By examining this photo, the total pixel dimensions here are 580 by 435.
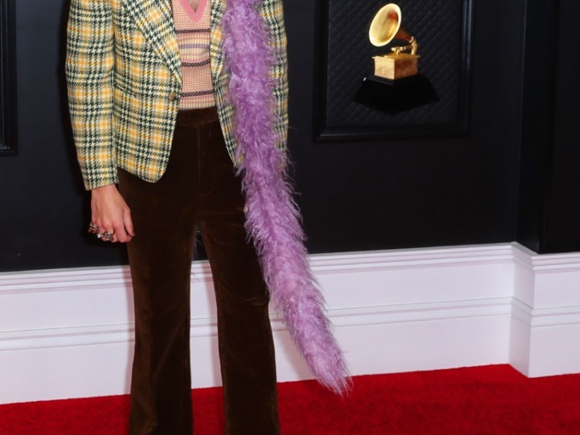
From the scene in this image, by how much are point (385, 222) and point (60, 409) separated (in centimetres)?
110

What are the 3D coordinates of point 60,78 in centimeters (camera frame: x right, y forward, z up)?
(-63, 329, 38)

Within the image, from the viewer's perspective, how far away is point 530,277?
370 centimetres

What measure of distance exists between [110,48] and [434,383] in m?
1.63

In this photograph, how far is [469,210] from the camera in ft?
12.3

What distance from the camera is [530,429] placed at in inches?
131

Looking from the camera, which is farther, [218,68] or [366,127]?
[366,127]

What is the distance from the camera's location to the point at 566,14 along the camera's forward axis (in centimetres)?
354

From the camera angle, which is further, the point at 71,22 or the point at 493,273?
the point at 493,273

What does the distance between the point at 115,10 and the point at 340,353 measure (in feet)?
2.99

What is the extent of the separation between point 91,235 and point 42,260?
0.16 meters

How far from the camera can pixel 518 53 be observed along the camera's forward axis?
366 centimetres

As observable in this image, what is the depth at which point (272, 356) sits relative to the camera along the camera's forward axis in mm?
2680

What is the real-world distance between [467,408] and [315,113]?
938mm

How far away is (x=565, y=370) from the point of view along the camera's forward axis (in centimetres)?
375

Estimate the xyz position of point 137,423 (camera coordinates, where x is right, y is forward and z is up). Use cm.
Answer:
(-34, 271, -46)

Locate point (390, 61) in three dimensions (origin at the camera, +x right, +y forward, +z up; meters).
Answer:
(0.29, 3.49, 0.45)

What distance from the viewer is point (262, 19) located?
8.36 feet

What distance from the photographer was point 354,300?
144 inches

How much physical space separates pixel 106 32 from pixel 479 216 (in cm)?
163

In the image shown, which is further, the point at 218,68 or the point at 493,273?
the point at 493,273
